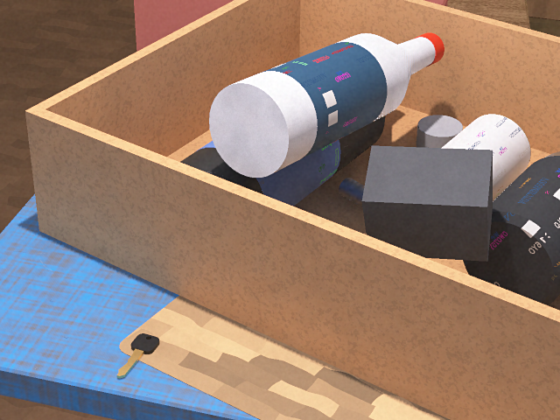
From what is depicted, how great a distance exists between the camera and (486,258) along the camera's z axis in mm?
895

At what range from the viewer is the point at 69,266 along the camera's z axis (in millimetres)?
1007

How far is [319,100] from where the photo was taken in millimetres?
935

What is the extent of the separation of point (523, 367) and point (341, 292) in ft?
0.472

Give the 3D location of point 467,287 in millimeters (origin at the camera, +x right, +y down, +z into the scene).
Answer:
(124, 51, 790)

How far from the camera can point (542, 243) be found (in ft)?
2.972

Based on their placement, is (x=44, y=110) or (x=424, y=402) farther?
(x=44, y=110)

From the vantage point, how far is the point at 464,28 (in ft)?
3.811

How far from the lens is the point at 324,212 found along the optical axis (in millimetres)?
1076

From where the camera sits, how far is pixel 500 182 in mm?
1053

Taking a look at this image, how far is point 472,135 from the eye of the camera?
1.064 metres

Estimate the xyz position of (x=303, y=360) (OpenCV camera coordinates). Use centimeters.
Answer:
(1.8, 11.4, 90.8)

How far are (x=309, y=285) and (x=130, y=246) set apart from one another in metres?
0.181

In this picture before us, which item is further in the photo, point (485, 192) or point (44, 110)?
point (44, 110)

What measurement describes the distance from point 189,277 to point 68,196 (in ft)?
0.434

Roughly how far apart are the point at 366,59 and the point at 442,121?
0.648ft

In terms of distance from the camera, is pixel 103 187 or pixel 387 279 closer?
pixel 387 279
